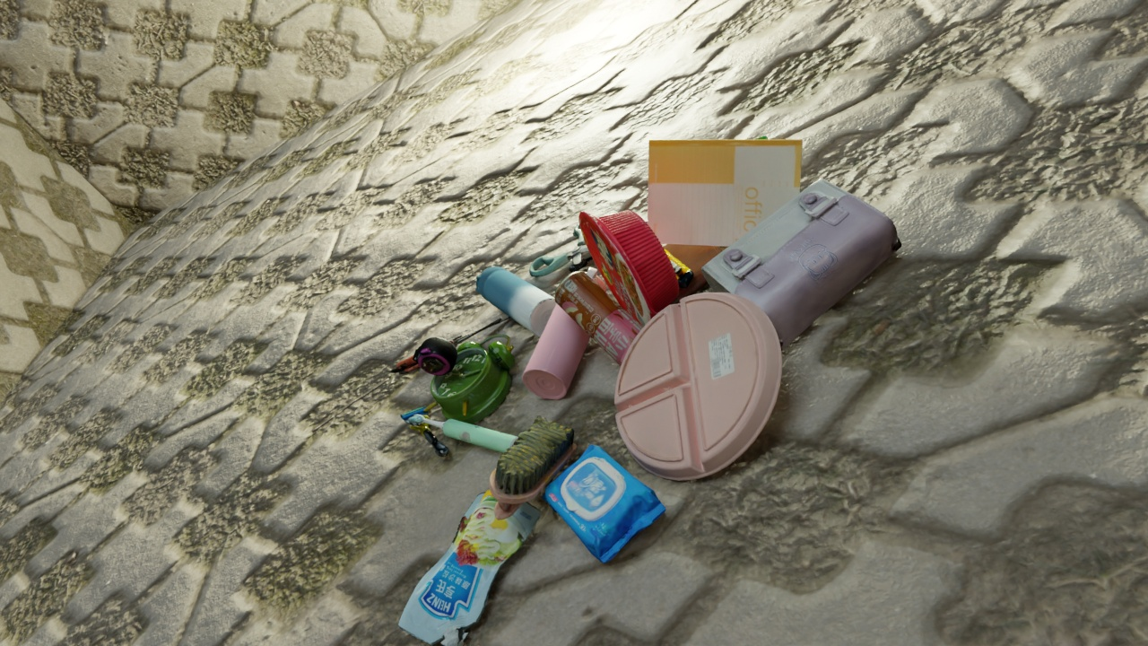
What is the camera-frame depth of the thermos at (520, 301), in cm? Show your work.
Edge pixels: (479, 274), (547, 321)
Actual span across the view ≈ 13.2 cm
Span in the image = √((547 − 479)² + (321 − 274)²) = 83 px
Focal length ≈ 820 px
Distance = focal length × actual span / span in the image = 820 × 13.2 / 83 = 130.4 cm
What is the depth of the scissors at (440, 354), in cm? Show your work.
Edge pixels: (390, 372), (505, 319)
Actual span across the view ≈ 20.1 cm
Span in the image = √((505 − 390)² + (372 − 319)²) = 127 px
Distance = focal length × actual span / span in the image = 820 × 20.1 / 127 = 129.8 cm
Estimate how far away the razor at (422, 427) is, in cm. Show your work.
Edge pixels: (427, 405), (443, 457)
Actual span across the view ≈ 8.0 cm
Span in the image = √((443 − 427)² + (457 − 405)²) = 54 px
Distance = focal length × actual span / span in the image = 820 × 8.0 / 54 = 121.5 cm
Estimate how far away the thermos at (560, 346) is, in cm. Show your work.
Edge pixels: (571, 316), (536, 395)
Actual span across the view ≈ 12.2 cm
Span in the image = √((571 − 536)² + (395 − 316)²) = 86 px
Distance = focal length × actual span / span in the image = 820 × 12.2 / 86 = 116.3 cm
